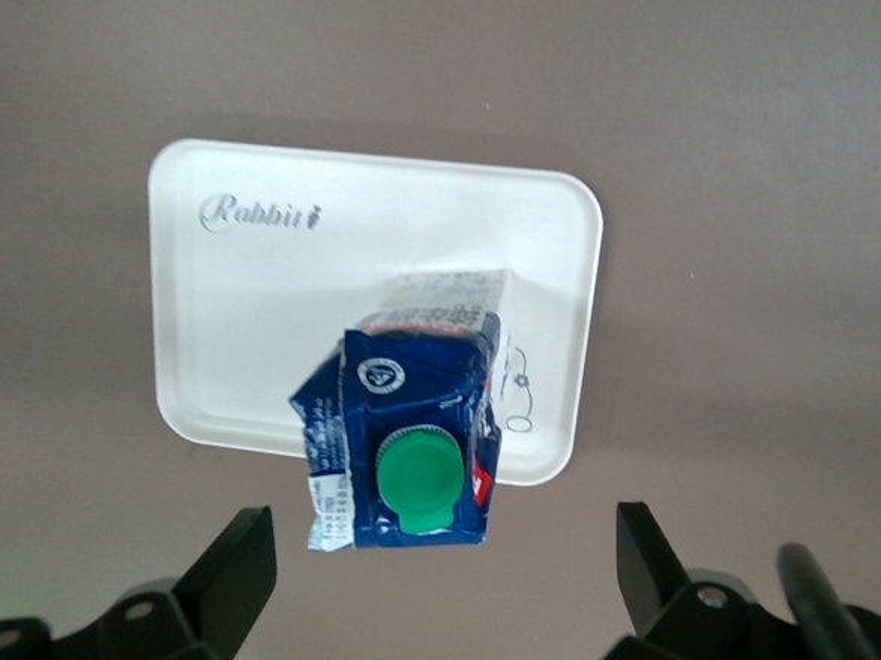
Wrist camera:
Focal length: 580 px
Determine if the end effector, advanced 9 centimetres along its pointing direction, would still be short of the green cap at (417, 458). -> Nope
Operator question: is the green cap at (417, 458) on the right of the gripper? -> Nope
